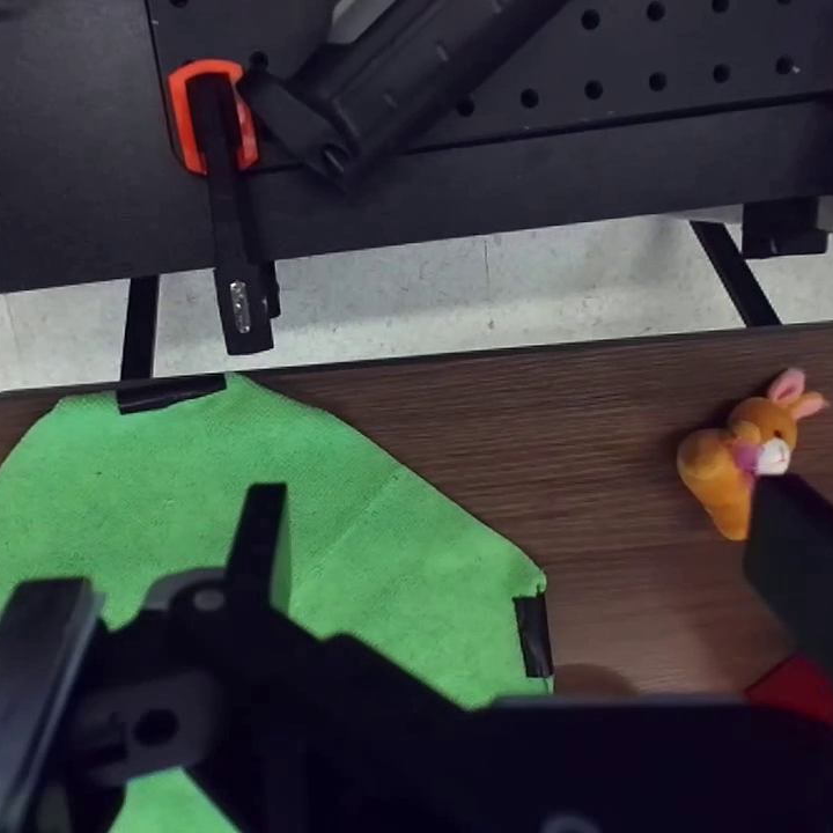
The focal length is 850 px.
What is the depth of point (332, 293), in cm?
116.3
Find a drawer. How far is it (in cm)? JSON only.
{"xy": [802, 687], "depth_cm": 46.6}
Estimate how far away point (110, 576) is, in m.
0.41
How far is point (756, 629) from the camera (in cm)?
46.6
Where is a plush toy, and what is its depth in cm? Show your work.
Location: (717, 477)
Opposite edges: (703, 508), (784, 372)
Size in pixels = √((784 − 703)² + (508 − 372)²) = 158 px
Real size ≈ 7.8 cm
Distance = focal length × real size / size in pixels = 850 × 7.8 / 158 = 42.0 cm
